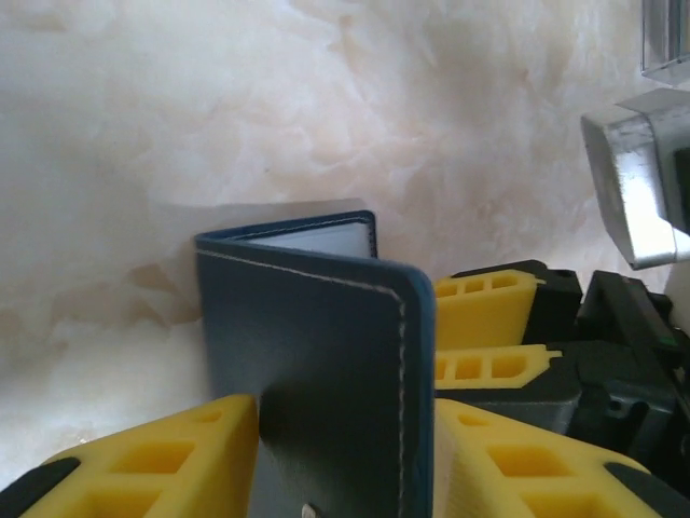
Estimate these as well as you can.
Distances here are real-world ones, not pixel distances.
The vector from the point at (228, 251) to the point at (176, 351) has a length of 1.6 in.
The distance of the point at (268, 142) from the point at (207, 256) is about 1.9 in.
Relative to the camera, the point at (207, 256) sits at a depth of 4.9 in.
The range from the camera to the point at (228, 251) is 4.3 in.
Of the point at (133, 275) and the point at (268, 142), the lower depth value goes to the point at (133, 275).
